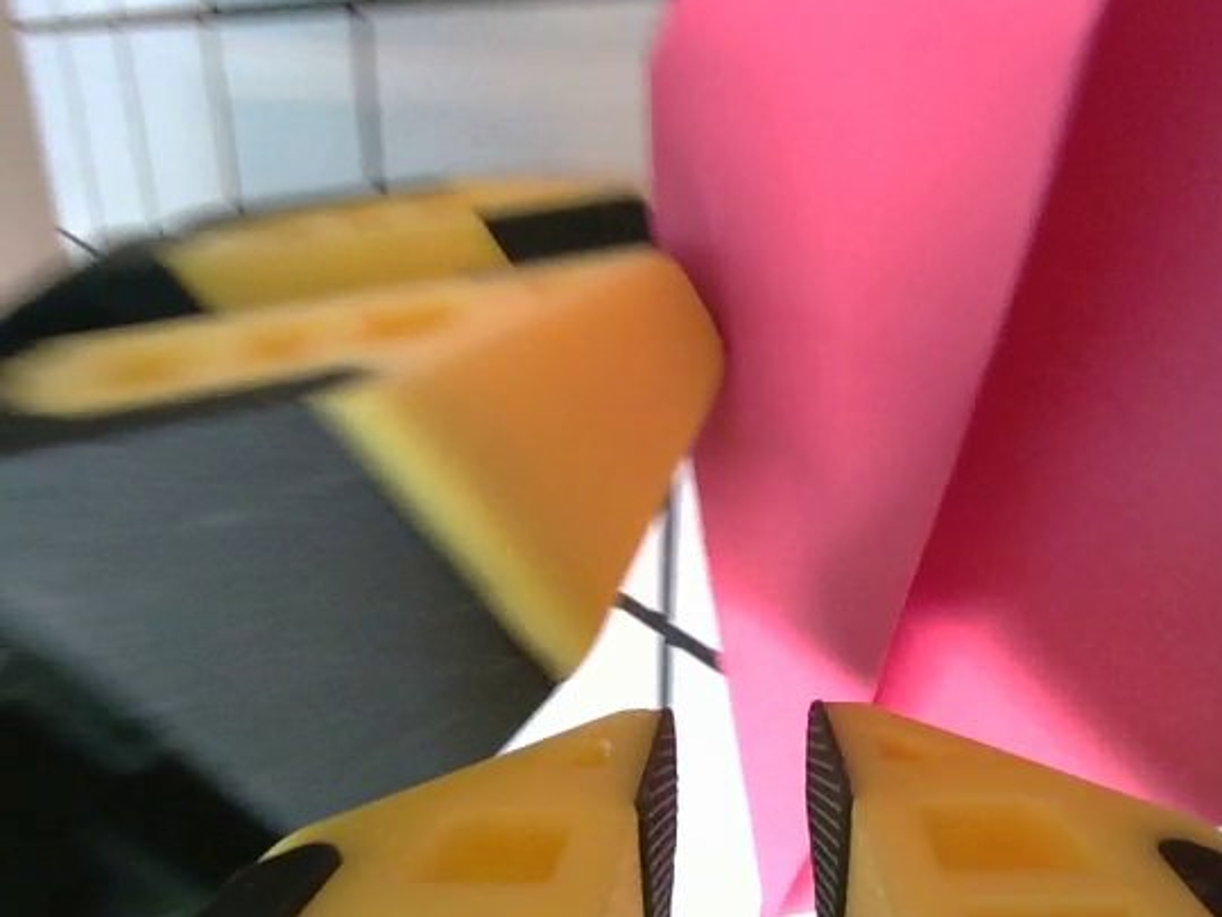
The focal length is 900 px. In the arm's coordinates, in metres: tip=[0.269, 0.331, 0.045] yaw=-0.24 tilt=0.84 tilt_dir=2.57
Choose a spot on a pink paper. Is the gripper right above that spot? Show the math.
Pink paper: at (1180, 603)
Going straight down, the gripper lands at: (881, 672)
Error right in the image: about 0.031 m
Error up in the image: about 0.017 m
Image right, in the arm's axes = (cos(yaw), sin(yaw)) = (cos(-0.24), sin(-0.24)) = (0.971, -0.238)
Image up, in the arm's axes = (-sin(yaw), cos(yaw)) = (0.238, 0.971)
Move = error right * image right + error up * image up = 0.031 * (0.971, -0.238) + 0.017 * (0.238, 0.971) = (0.034, 0.009) m
Goal = tip + move = (0.269, 0.331) + (0.034, 0.009) = (0.303, 0.340) m
Length of the move = sqrt(0.034^2 + 0.009^2) = 0.035 m
Lined up (within 0.02 m)? 0.035 >= 0.02, so no
